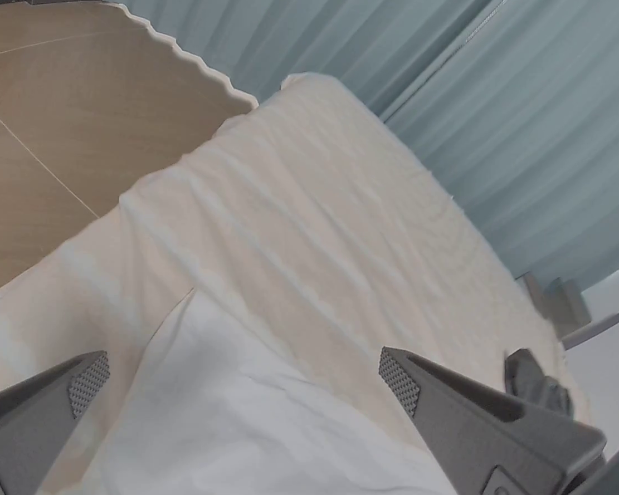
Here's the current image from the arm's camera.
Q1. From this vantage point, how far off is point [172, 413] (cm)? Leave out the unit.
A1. 15.7

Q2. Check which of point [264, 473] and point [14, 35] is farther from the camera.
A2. point [14, 35]

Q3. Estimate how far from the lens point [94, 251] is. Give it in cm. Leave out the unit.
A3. 18.2

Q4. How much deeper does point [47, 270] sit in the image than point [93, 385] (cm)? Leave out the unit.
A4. 7.6

